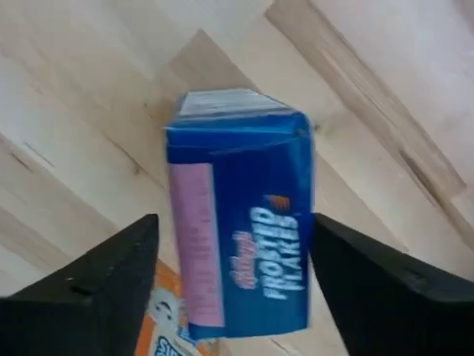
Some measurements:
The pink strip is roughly 0.5 inches across.
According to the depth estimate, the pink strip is 3.6 inches from the camera.
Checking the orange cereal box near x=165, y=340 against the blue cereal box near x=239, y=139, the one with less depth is the blue cereal box.
